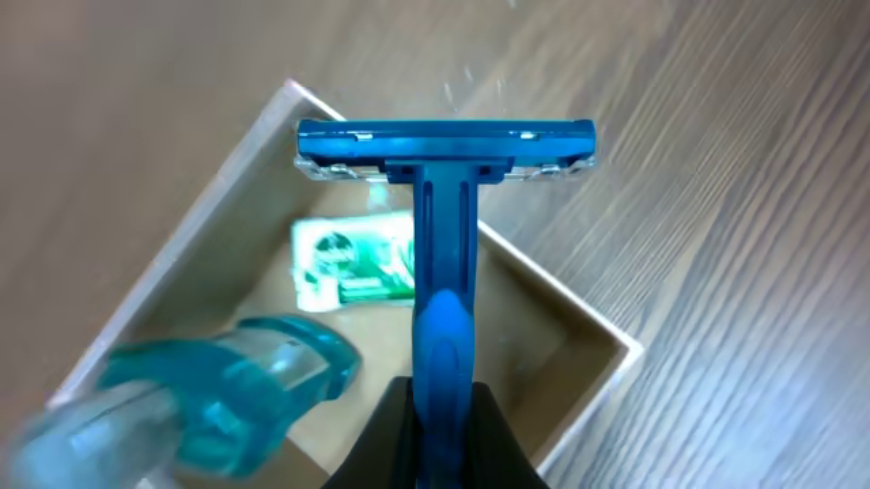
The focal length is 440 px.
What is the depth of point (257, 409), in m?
0.175
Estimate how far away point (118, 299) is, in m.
0.314
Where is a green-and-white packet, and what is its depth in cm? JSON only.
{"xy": [351, 261], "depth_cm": 26.2}
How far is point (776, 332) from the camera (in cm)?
25.9
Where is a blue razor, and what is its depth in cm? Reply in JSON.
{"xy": [446, 150], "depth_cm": 7.7}
